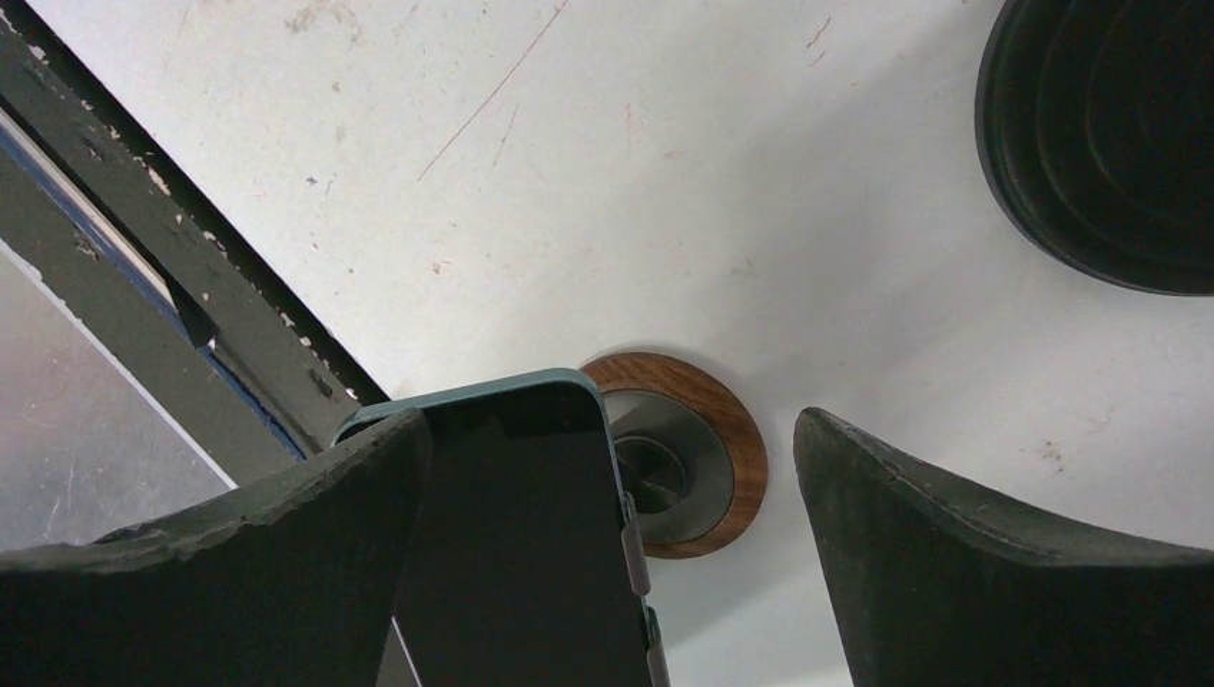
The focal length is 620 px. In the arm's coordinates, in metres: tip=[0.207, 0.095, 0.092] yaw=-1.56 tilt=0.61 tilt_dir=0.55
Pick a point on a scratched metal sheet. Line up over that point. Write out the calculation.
Scratched metal sheet: at (103, 465)
Where the gripper would land: (692, 311)
Error right in the picture ≈ -0.378 m
Error up in the picture ≈ -0.139 m
Picture right, in the arm's axes = (cos(yaw), sin(yaw)) = (cos(-1.56), sin(-1.56)) = (0.011, -1.000)
Picture up, in the arm's axes = (-sin(yaw), cos(yaw)) = (1.000, 0.011)
Move = error right * picture right + error up * picture up = -0.378 * (0.011, -1.000) + (-0.139) * (1.000, 0.011) = (-0.143, 0.376) m
New position = tip + move = (0.207, 0.095) + (-0.143, 0.376) = (0.064, 0.471) m
Distance to move = sqrt((-0.143)^2 + 0.376^2) = 0.402 m
Lined up before the move (within 0.02 m)? 0.402 >= 0.02, so no
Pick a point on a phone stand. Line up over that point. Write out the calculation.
Phone stand: at (685, 432)
Where the gripper would land: (692, 311)
Error right in the picture ≈ 0.002 m
Error up in the picture ≈ -0.045 m
Picture right, in the arm's axes = (cos(yaw), sin(yaw)) = (cos(-1.56), sin(-1.56)) = (0.011, -1.000)
Picture up, in the arm's axes = (-sin(yaw), cos(yaw)) = (1.000, 0.011)
Move = error right * picture right + error up * picture up = 0.002 * (0.011, -1.000) + (-0.045) * (1.000, 0.011) = (-0.045, -0.002) m
New position = tip + move = (0.207, 0.095) + (-0.045, -0.002) = (0.162, 0.093) m
Distance to move = sqrt((-0.045)^2 + (-0.002)^2) = 0.045 m
Lined up before the move (within 0.02 m)? 0.045 >= 0.02, so no
